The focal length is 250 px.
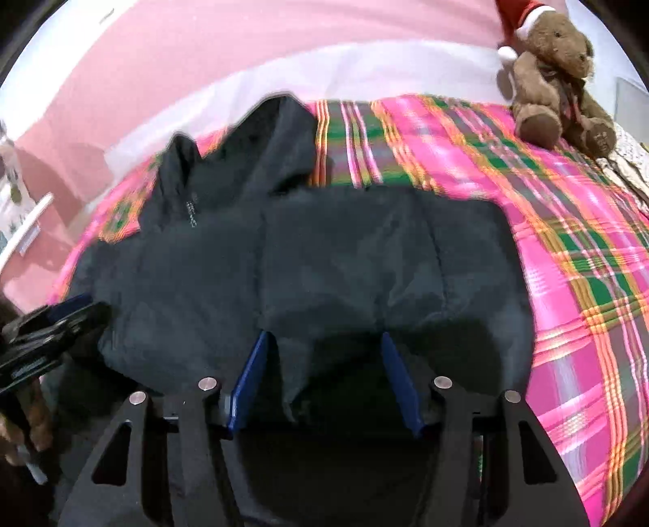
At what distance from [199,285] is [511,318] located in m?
0.181

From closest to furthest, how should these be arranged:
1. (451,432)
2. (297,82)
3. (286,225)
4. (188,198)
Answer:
(451,432) → (286,225) → (188,198) → (297,82)

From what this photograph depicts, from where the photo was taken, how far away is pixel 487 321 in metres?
0.104

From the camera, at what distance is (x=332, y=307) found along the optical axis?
0.120 meters

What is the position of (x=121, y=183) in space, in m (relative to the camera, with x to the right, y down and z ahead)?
(-0.663, -0.294, 0.582)

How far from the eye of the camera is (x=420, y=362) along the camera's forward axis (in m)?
0.081

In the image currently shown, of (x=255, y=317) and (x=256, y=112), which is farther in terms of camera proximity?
(x=256, y=112)

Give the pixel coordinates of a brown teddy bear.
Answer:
(560, 77)

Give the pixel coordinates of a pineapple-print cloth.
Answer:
(8,183)

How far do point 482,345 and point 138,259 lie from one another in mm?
252

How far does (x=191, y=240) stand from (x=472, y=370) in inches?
7.54

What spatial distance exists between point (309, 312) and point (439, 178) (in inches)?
10.56

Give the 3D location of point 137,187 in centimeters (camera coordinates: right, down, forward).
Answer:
(-48.6, -22.1, 49.4)

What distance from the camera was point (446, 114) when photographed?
1.380 ft

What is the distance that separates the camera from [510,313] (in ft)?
0.338

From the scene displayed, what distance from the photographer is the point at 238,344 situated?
12.1 cm

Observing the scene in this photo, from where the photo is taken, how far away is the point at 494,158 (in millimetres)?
309

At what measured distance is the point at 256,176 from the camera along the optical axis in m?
0.240

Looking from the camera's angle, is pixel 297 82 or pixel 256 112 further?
pixel 297 82
